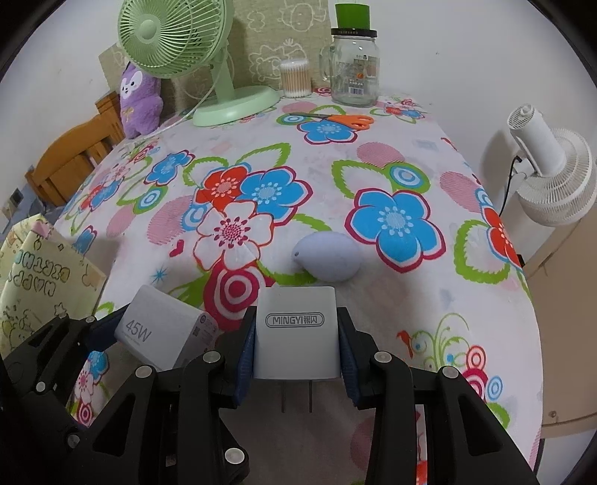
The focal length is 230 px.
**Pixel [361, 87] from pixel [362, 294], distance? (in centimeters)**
32.6 cm

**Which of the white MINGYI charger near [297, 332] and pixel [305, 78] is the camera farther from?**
Pixel [305, 78]

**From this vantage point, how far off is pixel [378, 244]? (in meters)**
0.157 m

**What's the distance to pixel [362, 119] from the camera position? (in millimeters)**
280 mm

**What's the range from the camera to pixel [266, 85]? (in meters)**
0.405 m

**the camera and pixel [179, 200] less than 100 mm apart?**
No

